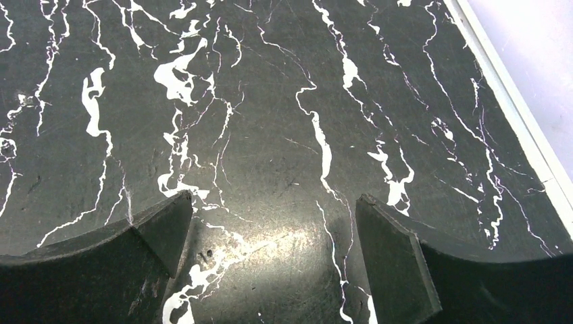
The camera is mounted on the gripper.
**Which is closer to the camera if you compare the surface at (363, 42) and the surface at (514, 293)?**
the surface at (514, 293)

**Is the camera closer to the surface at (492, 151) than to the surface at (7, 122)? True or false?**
false

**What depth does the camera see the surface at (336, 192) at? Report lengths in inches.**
~7.2 inches

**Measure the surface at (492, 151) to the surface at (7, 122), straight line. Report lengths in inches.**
~12.6 inches

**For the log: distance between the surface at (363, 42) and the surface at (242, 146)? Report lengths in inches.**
~5.2 inches

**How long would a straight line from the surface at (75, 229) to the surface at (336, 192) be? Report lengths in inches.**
~5.9 inches

